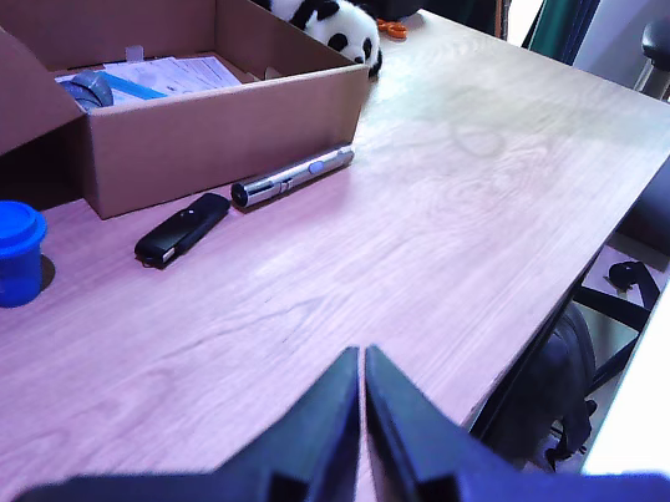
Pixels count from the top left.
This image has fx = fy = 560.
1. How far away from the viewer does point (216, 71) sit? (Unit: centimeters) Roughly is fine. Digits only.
51
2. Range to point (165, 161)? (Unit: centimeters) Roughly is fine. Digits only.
33
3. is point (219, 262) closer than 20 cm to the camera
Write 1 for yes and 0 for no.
0
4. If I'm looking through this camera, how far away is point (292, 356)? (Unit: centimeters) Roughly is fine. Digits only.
27
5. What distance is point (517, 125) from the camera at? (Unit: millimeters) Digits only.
547
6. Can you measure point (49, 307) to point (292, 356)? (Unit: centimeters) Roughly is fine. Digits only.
12
